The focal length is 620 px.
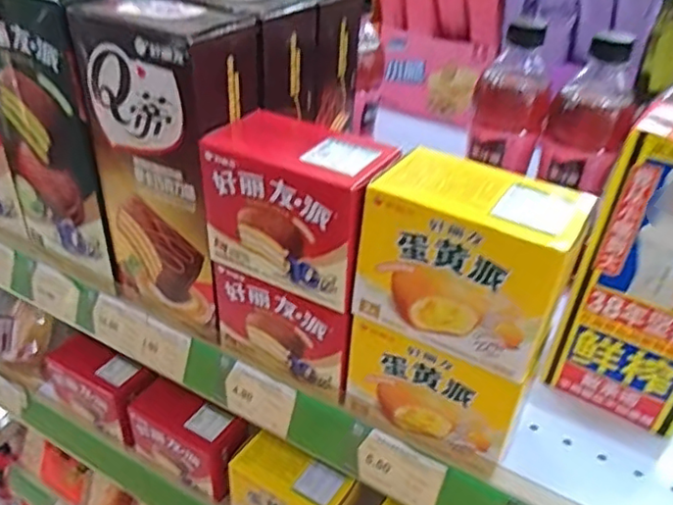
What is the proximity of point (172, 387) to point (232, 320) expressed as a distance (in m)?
0.24

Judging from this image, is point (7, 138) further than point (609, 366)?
Yes

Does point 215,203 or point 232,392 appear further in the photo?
point 232,392

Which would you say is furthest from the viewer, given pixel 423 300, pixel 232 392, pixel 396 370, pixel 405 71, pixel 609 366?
pixel 405 71

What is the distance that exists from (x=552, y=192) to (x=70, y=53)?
0.31 metres

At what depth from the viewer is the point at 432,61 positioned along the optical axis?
2.658 feet

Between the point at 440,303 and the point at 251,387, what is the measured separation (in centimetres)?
18.2

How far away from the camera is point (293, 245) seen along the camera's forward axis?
36.8 centimetres

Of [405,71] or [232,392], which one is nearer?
[232,392]

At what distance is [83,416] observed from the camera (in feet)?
2.23

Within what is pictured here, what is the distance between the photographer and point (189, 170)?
0.39 m

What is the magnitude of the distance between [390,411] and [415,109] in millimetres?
538

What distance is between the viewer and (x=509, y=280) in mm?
307

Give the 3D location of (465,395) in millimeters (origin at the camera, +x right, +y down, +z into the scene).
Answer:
(75, 84, 359)

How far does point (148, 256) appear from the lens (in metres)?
0.47

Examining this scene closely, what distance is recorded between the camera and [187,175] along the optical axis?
0.39 metres

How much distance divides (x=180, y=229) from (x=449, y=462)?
236 mm

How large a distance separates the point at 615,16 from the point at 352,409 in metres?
0.51

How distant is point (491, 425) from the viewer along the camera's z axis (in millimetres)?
359

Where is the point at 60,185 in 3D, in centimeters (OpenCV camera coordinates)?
(-21.5, -5.1, 48.0)

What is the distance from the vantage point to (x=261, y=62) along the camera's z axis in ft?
1.32

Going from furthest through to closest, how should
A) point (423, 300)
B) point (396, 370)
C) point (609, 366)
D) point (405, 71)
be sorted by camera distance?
point (405, 71) → point (609, 366) → point (396, 370) → point (423, 300)

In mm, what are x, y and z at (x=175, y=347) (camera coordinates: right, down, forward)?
(-127, 76, 483)
